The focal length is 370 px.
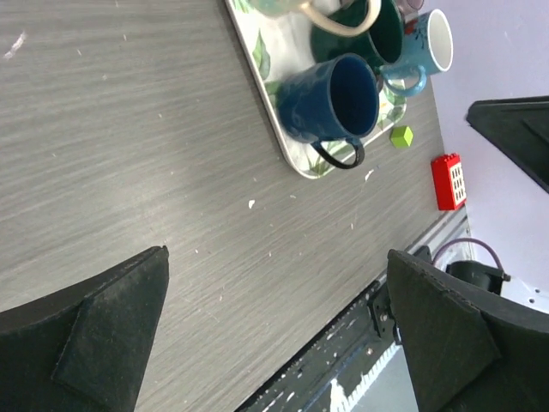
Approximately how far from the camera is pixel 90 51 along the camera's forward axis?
301 mm

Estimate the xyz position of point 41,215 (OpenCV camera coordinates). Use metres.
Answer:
(-0.171, 0.007, 0.274)

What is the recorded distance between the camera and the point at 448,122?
750mm

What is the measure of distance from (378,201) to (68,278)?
43.7 cm

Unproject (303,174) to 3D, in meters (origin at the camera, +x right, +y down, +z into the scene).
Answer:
(0.034, -0.037, 0.438)

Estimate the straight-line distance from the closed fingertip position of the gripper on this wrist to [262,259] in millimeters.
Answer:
268

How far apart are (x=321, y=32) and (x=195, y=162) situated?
0.240 metres

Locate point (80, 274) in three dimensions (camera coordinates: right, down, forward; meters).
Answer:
(-0.151, 0.053, 0.290)

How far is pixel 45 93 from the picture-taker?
0.913 feet

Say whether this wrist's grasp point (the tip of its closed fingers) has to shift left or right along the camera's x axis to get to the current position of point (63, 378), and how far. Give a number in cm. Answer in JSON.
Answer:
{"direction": "left", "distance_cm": 4.6}

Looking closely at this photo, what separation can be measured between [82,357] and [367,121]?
38.5cm

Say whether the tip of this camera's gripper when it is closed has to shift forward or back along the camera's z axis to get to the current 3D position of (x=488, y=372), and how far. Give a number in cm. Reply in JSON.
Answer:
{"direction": "back", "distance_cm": 7.5}

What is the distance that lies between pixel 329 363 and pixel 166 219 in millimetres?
296

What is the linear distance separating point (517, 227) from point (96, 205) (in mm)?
784

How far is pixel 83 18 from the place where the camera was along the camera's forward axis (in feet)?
0.976

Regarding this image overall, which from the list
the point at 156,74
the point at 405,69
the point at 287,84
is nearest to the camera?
the point at 156,74

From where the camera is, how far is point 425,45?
1.549 ft

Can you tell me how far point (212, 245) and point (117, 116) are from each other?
14.7cm

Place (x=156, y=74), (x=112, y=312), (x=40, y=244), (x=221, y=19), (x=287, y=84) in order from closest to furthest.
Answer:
(x=112, y=312), (x=40, y=244), (x=156, y=74), (x=221, y=19), (x=287, y=84)

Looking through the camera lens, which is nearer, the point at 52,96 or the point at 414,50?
the point at 52,96

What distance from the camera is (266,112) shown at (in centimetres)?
42.5

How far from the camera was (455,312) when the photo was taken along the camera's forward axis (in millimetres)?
89

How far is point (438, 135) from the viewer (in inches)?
28.77

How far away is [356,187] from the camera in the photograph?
536 mm

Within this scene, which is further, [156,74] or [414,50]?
[414,50]

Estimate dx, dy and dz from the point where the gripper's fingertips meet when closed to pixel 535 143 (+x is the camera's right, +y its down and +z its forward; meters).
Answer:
(0.175, -0.061, 0.095)

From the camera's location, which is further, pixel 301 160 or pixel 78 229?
pixel 301 160
